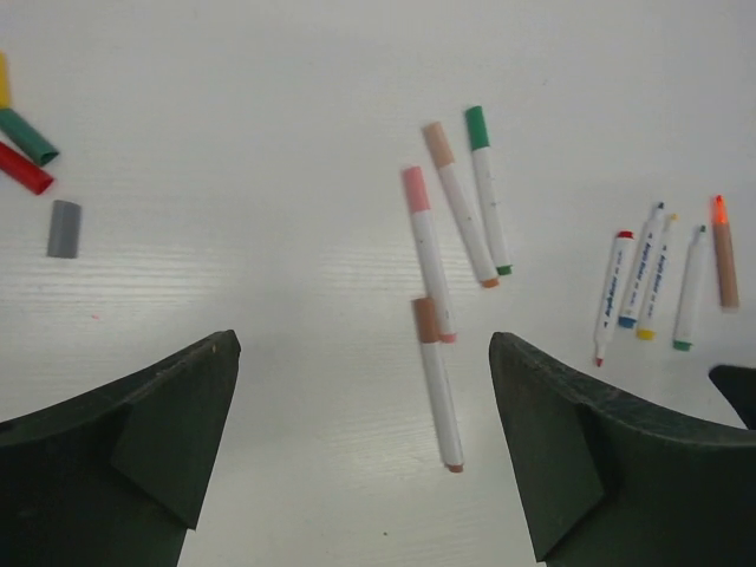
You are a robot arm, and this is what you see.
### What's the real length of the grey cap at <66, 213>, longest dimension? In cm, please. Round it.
roughly 3 centimetres

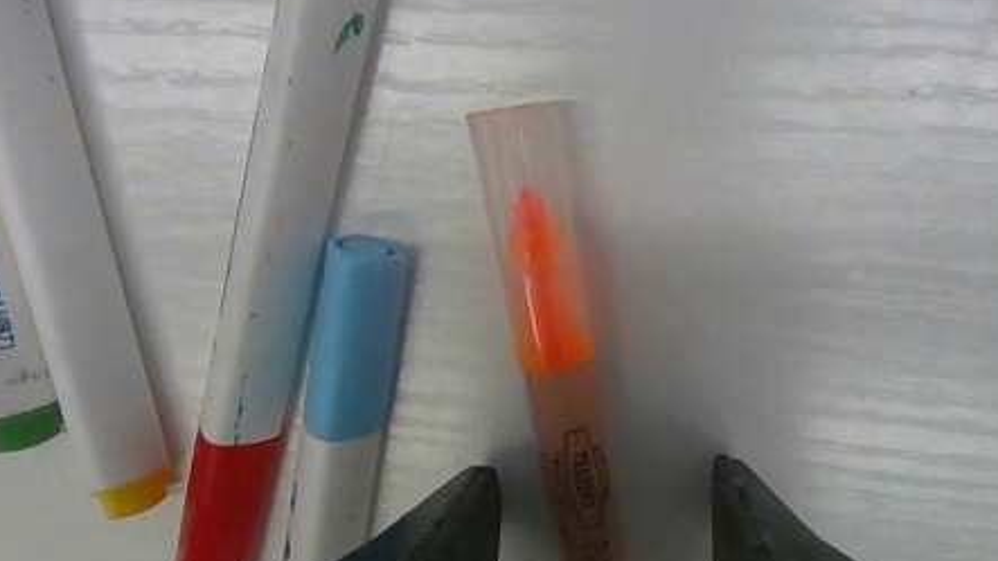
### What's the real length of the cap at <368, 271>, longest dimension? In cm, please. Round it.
roughly 3 centimetres

